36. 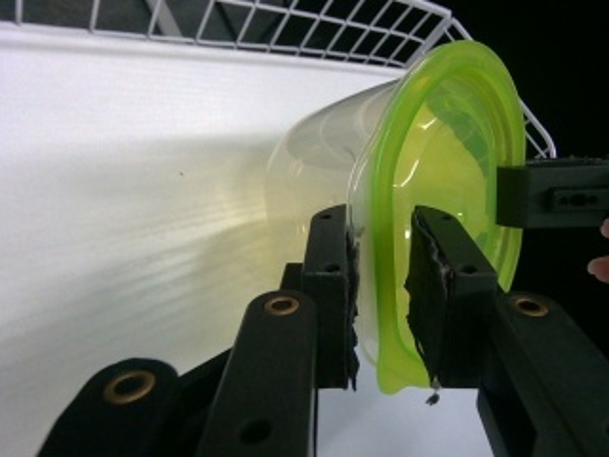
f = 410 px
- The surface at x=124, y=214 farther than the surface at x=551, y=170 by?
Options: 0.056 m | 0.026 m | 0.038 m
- 0.026 m
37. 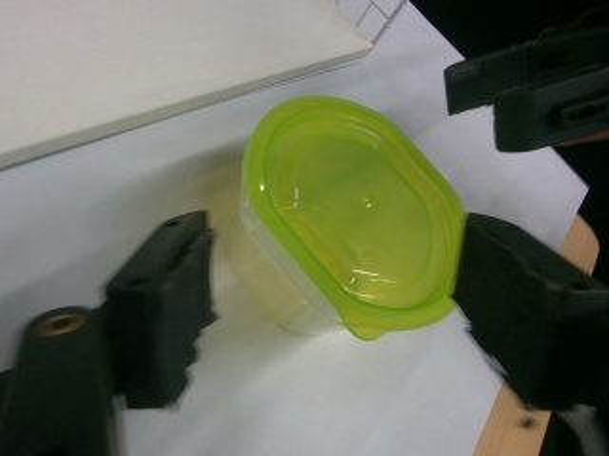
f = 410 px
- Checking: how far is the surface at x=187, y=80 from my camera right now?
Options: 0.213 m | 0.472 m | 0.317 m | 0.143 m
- 0.213 m
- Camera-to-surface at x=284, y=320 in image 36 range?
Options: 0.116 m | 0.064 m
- 0.064 m
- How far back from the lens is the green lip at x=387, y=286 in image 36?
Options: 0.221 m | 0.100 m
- 0.100 m
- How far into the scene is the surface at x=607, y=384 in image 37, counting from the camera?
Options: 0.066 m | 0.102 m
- 0.066 m
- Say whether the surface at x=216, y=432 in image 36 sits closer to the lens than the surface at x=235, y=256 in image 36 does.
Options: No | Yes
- Yes
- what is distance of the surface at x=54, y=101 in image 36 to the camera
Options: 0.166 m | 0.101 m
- 0.166 m
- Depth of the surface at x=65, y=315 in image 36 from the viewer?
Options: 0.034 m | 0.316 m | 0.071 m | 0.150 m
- 0.150 m
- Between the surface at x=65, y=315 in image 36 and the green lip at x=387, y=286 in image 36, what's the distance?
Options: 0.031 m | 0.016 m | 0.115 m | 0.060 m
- 0.115 m
